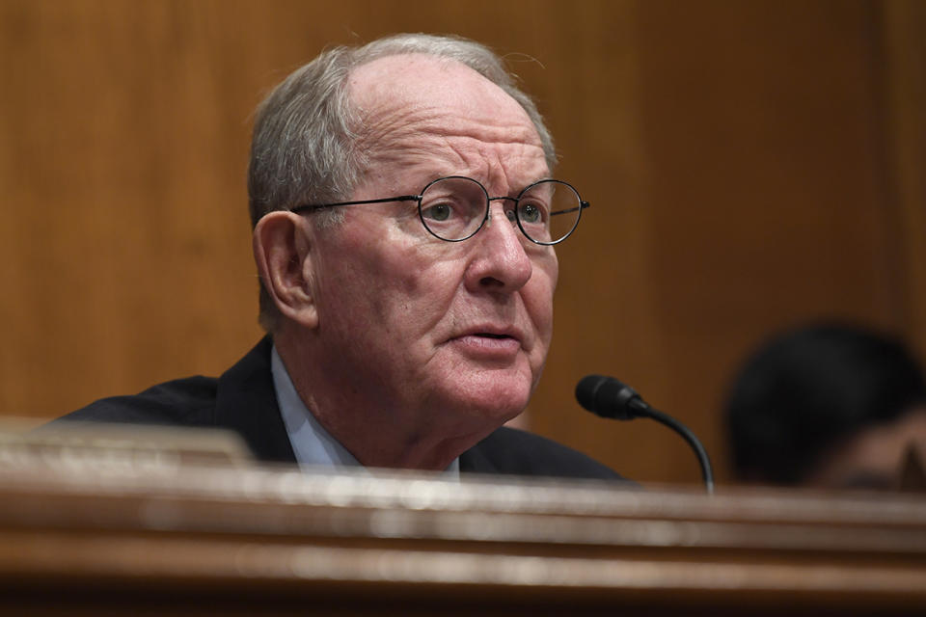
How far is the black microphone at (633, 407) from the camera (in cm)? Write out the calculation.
Edges: (576, 384), (713, 475)
Actual span parallel to the image plane ≈ 9.8 cm
Apparent span = √((713 - 576)² + (475 - 384)²) = 164 px
Focal length ≈ 5630 px
Distance from the camera = focal length · actual span / apparent span = 5630 · 9.8 / 164 = 336.4 cm
